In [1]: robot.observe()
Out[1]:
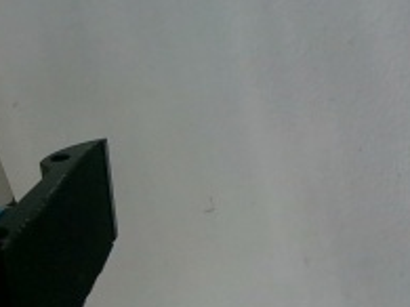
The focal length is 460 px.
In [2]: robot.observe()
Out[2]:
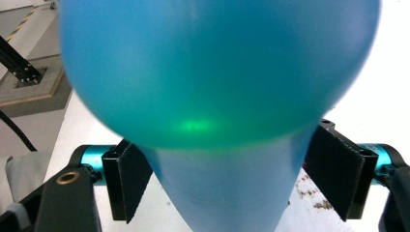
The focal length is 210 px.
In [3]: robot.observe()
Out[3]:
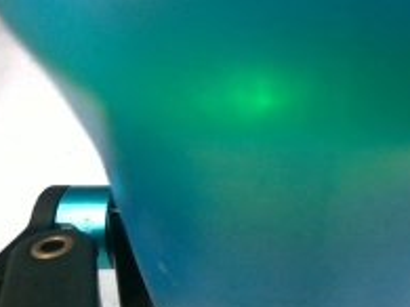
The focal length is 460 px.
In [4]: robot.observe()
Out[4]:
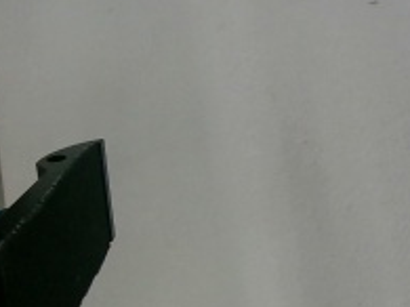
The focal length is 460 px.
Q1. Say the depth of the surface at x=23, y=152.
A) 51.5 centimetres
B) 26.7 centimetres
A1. B)

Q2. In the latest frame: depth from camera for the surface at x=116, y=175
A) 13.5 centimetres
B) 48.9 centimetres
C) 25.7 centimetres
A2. C)

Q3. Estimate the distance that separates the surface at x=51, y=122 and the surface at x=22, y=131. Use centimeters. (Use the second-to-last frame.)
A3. 1.5 centimetres

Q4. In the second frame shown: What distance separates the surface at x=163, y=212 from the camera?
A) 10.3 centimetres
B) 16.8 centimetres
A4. B)

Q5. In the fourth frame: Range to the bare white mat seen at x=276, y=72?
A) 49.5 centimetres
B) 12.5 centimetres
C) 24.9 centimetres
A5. C)

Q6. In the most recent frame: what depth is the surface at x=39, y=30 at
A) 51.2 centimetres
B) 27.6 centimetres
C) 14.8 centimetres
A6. B)

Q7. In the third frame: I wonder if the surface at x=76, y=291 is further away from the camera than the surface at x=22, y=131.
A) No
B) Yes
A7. A)

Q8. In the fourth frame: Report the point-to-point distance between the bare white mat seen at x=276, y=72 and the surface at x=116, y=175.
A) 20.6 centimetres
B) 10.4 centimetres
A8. B)

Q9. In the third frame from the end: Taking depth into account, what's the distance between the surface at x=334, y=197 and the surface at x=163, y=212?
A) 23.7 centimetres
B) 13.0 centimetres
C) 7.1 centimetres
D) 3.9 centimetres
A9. B)

